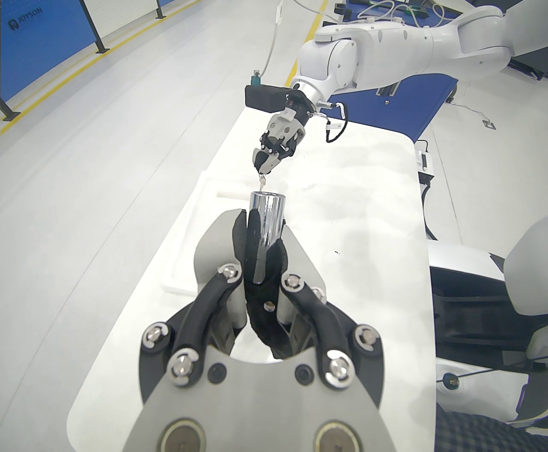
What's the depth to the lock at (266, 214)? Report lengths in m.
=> From the lens, the lock at (266, 214) is about 0.118 meters away.
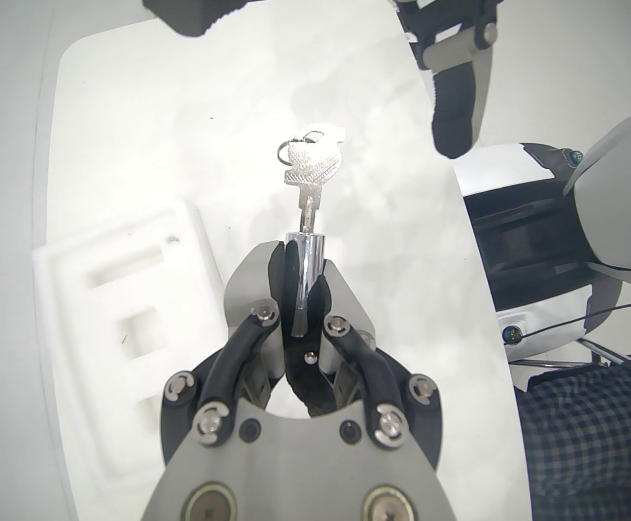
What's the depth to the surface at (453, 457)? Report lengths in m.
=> From the lens, the surface at (453, 457) is about 0.284 meters away.
